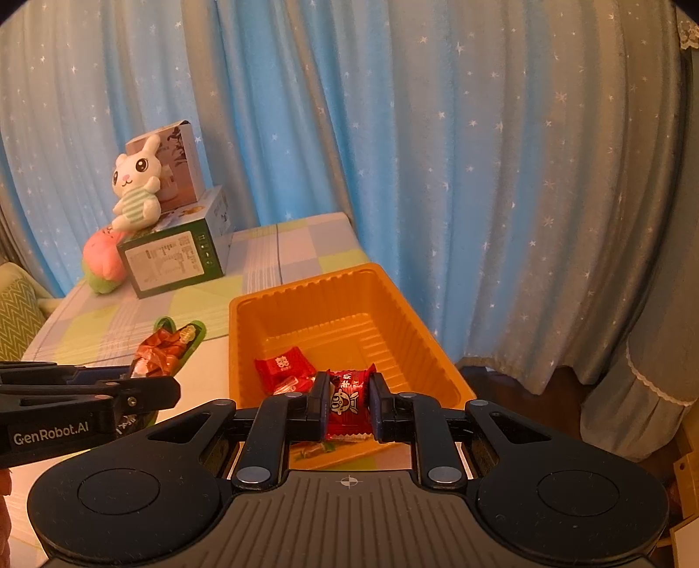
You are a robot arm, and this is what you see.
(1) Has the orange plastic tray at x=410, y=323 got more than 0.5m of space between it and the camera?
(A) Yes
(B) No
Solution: (B) No
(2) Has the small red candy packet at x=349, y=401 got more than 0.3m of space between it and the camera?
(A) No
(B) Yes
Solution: (A) No
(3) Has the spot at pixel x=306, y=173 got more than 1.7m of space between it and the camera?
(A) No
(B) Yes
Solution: (A) No
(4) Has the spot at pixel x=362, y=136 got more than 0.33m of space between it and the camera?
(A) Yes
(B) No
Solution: (A) Yes
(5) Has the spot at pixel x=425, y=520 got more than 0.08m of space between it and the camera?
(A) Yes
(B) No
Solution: (B) No
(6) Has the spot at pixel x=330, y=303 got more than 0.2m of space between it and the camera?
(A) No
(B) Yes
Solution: (B) Yes
